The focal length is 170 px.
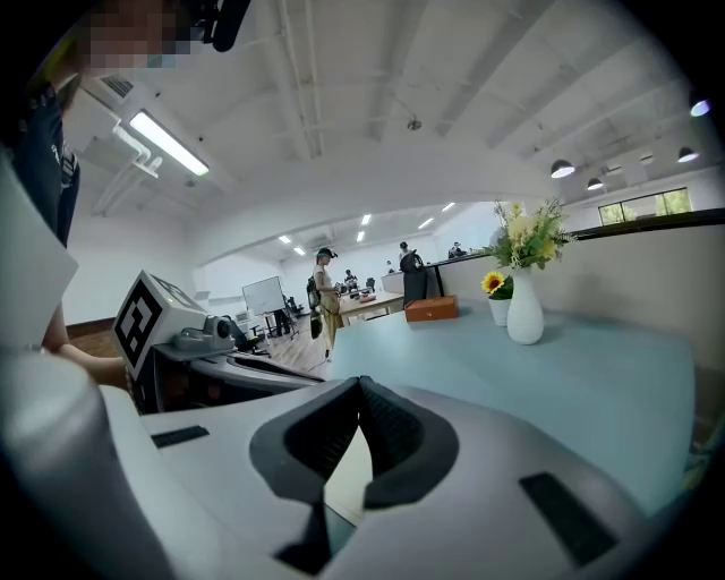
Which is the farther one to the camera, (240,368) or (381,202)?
(381,202)

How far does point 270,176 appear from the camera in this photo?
2.478 m

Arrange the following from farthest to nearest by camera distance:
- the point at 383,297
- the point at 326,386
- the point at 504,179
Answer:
1. the point at 504,179
2. the point at 383,297
3. the point at 326,386

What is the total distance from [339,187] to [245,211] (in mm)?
1708

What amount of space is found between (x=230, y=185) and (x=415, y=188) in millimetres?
3363

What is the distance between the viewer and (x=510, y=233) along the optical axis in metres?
0.301

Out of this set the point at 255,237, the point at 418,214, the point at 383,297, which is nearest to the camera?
the point at 383,297

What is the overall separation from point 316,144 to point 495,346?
345.1cm

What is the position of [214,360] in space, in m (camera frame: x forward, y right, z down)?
(0.103, -0.112, 0.052)

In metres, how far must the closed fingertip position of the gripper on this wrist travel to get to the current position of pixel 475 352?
0.444

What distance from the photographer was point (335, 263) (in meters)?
5.119

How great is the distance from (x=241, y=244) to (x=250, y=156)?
1.478 m

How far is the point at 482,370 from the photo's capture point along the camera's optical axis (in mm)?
321

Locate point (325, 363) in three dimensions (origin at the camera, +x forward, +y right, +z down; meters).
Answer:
(2.419, -0.524, 1.038)

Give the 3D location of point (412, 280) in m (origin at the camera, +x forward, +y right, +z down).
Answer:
(1.357, 0.425, -0.108)

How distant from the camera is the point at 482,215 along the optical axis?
4.391 metres

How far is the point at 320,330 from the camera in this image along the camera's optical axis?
2.310 m

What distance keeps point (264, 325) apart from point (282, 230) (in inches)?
100.86

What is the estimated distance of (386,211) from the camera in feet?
9.152

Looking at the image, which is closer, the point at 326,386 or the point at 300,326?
the point at 326,386

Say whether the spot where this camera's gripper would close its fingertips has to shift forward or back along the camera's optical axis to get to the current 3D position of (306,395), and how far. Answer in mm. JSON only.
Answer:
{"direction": "back", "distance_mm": 32}

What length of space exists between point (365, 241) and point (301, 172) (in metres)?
2.846

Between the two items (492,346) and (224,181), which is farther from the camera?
(224,181)

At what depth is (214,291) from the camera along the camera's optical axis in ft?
9.852

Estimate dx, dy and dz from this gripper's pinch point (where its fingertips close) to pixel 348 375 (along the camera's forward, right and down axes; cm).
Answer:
(37.0, -3.0, 19.0)

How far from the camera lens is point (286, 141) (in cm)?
203.2

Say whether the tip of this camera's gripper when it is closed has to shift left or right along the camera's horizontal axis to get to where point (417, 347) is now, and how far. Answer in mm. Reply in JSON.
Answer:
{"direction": "right", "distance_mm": 196}
